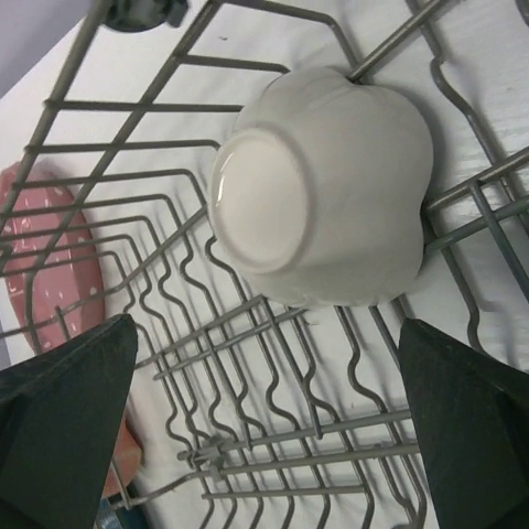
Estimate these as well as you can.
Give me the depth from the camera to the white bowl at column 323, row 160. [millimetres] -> 151 millimetres.
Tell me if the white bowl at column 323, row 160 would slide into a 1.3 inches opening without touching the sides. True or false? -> False.
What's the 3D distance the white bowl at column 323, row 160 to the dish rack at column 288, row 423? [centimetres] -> 15.7 centimetres.
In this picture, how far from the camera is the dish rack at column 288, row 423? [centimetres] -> 25.5 centimetres.
